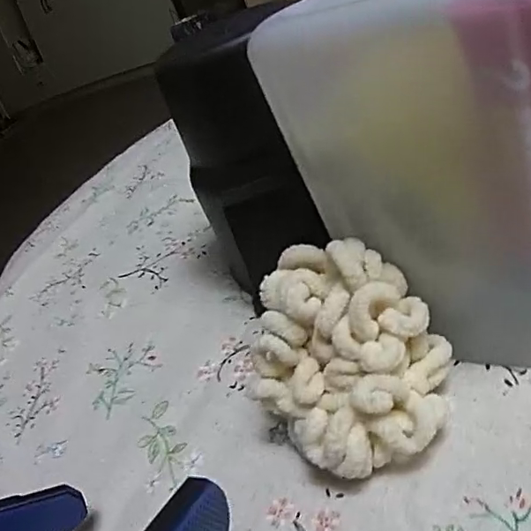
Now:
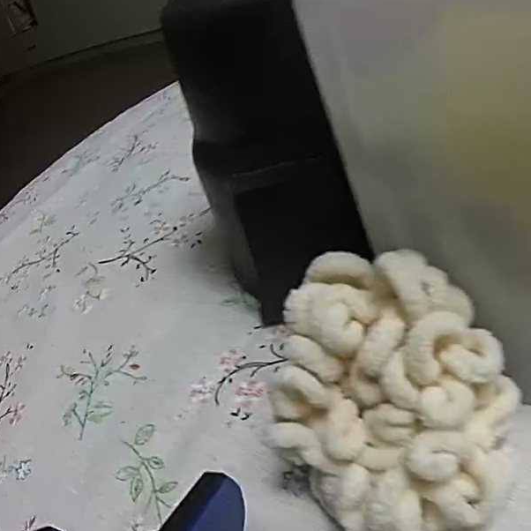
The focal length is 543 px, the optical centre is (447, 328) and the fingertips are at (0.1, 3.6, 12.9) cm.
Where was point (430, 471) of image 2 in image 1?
[369, 405]
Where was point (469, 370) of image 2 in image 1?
[398, 325]
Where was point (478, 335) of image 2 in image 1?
[410, 301]
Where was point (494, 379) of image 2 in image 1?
[423, 335]
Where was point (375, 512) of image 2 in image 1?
[330, 442]
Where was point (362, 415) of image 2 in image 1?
[322, 370]
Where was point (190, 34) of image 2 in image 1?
[176, 83]
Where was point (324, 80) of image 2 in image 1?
[277, 113]
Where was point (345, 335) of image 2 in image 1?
[304, 306]
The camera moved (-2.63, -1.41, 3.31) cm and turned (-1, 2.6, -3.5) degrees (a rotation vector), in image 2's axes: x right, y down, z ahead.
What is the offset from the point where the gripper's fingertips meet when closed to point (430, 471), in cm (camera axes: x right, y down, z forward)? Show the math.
Same point in image 1: (369, 405)
Lens distortion: small
Without the rotation = (369, 405) rotated by (1, -2.6, 3.5) degrees = (340, 390)
Disparity in x = 340 - 430 = -90 px
Pixels from centre = 340 - 447 = -107 px
Depth = (focal length * move right - pixels from centre * move ahead) / disparity = (543 * (-2.63) - (-107) * 3.31) / (-90) = (-1428.09 - (-354.17)) / (-90) = -1073.92 / (-90) = 11.9 cm
Right of the camera = (x - centre x) * depth / focal length = (430 - 447) * 11.9 / 543 = -0.4 cm
Down from the camera = (y - centre y) * depth / focal length = (471 - 328) * 11.9 / 543 = 3.1 cm
From the fingertips = (right, down, depth) - fingertips = (-0.4, 3.1, 11.9) - (0.1, 3.6, 12.9) = (-0.5, -0.5, -1.0) cm
Between the fingers? yes
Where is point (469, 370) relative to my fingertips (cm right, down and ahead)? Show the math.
Same point in image 1: (398, 325)
Lens distortion: small
Without the rotation = (398, 325) rotated by (1, -2.6, 3.5) degrees = (374, 312)
Disparity in x = 374 - 469 = -95 px
Pixels from centre = 374 - 447 = -73 px
Depth = (focal length * move right - pixels from centre * move ahead) / disparity = (543 * (-2.63) - (-73) * 3.31) / (-95) = (-1428.09 - (-241.63)) / (-95) = -1186.46 / (-95) = 12.5 cm
Right of the camera = (x - centre x) * depth / focal length = (469 - 447) * 12.5 / 543 = 0.5 cm
Down from the camera = (y - centre y) * depth / focal length = (370 - 328) * 12.5 / 543 = 1.0 cm
From the fingertips = (right, down, depth) - fingertips = (0.5, 1.0, 12.5) - (0.1, 3.6, 12.9) = (0.4, -2.6, -0.4) cm
Between the fingers? no
